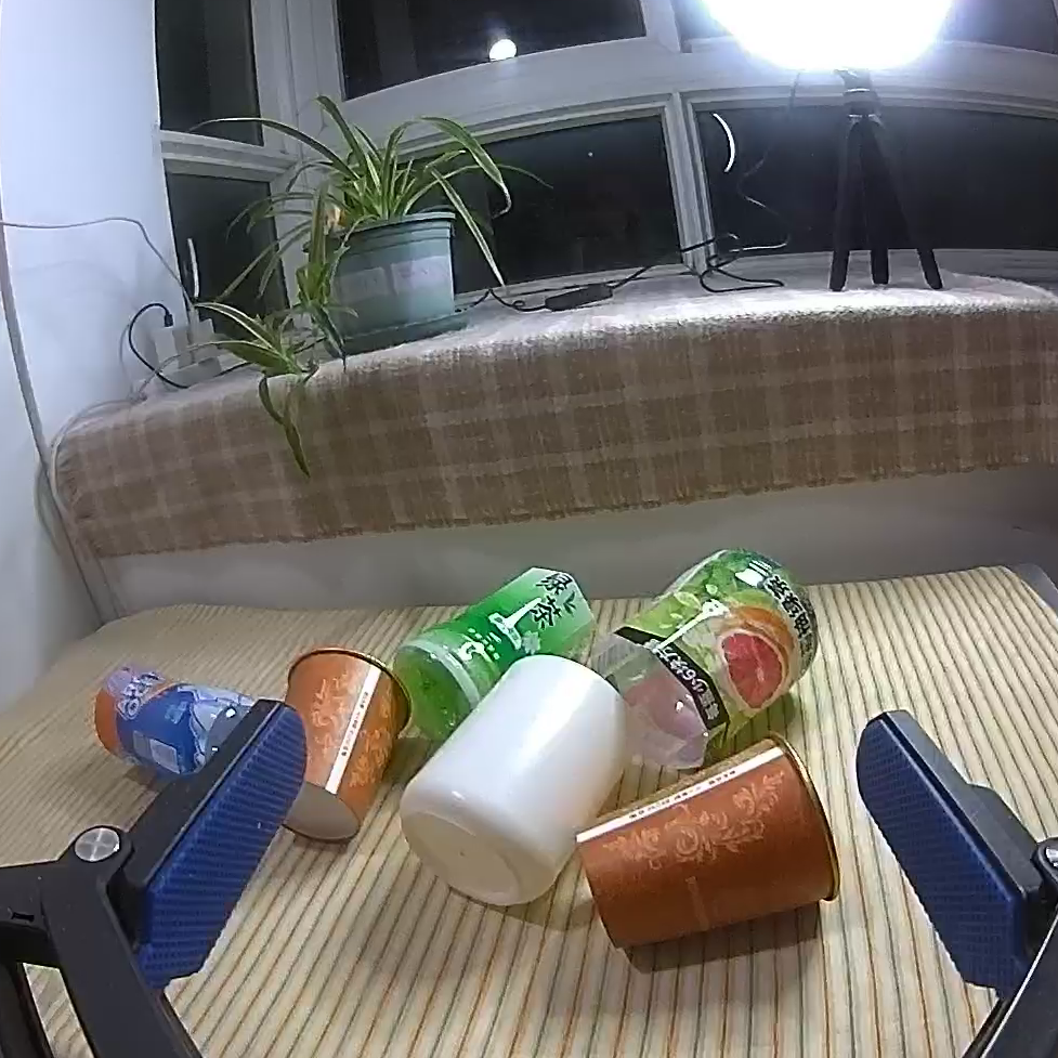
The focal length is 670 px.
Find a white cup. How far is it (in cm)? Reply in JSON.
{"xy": [513, 788], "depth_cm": 24.4}
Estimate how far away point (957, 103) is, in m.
0.951
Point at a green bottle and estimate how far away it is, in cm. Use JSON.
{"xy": [490, 653], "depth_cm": 35.8}
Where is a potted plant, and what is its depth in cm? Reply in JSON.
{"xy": [397, 269], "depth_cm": 57.0}
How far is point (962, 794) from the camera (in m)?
0.076
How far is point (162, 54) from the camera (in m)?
0.813
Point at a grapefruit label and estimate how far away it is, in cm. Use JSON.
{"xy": [716, 653], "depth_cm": 29.9}
